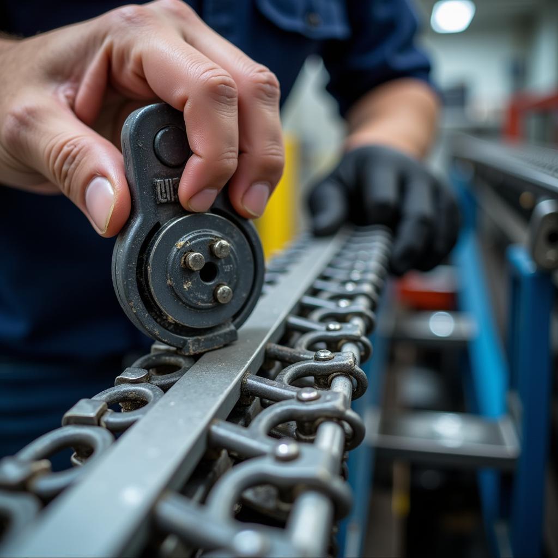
Query: I'm curious how wide the black work glove at [389, 205] is. (Unit: centimetres)
Result: 12.0
Query: How far into the scene is the black work glove at [389, 205], counting from the camera, in centimetres?
Result: 68.6
